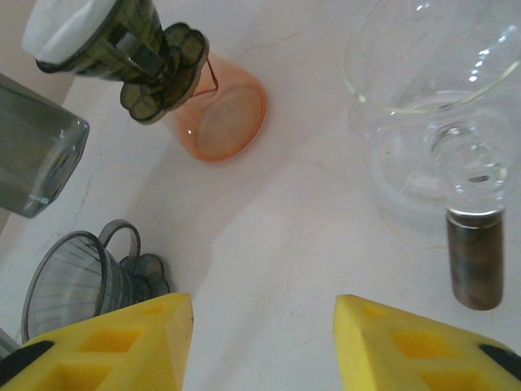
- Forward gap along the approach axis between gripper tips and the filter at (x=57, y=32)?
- About 15.1 cm
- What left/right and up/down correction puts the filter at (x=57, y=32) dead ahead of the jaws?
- 12.8 cm to the left, 7.4 cm up
